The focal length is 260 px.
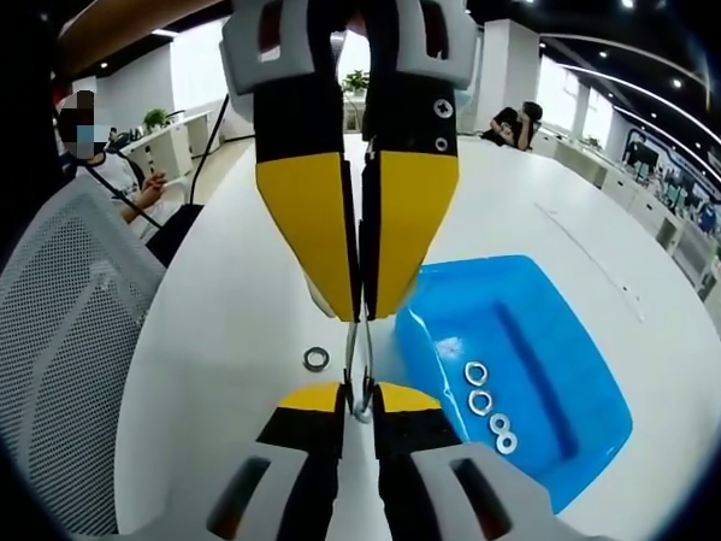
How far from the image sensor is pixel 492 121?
5.905ft

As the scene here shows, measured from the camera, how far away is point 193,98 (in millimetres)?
2926

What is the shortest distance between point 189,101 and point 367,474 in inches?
201.12

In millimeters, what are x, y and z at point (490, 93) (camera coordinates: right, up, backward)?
(2086, 2854, -2979)

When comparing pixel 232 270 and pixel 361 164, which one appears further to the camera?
pixel 361 164

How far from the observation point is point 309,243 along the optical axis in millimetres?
64

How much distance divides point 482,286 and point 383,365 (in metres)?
0.096

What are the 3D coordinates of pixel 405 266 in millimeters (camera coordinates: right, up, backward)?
(12, 1, -69)

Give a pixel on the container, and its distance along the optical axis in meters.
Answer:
[565,386], 0.125 meters

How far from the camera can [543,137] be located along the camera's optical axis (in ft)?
7.129

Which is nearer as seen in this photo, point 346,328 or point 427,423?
point 427,423

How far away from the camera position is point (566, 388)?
12.3 cm

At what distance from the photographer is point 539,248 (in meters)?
0.274

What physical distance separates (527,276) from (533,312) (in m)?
0.029

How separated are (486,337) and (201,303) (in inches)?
9.64

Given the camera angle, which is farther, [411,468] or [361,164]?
[361,164]

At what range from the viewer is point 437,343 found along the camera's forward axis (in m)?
0.175

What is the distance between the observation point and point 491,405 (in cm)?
13.6
